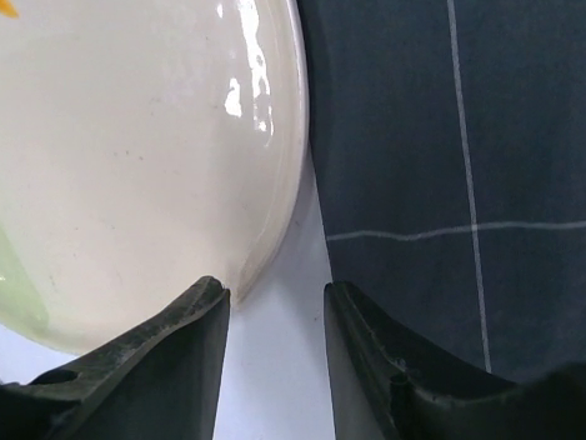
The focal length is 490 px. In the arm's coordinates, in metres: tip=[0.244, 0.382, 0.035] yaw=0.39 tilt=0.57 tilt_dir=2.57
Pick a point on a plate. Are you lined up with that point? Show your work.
Plate: at (95, 89)
Spot straight below the gripper: (294, 261)
Gap right in the image ≈ -0.069 m
Gap up in the image ≈ 0.054 m
Image right, in the arm's axes = (cos(yaw), sin(yaw)) = (cos(0.39), sin(0.39)) = (0.925, 0.380)
Image up, in the arm's axes = (-sin(yaw), cos(yaw)) = (-0.380, 0.925)
Move = gap right × image right + gap up × image up = -0.069 × (0.925, 0.380) + 0.054 × (-0.380, 0.925) = (-0.084, 0.024) m
Target = tip + move = (0.244, 0.382) + (-0.084, 0.024) = (0.160, 0.406) m
Length of the move = √((-0.084)² + 0.024²) = 0.087 m
Lined up (within 0.02 m)? 0.087 ≥ 0.02, so no
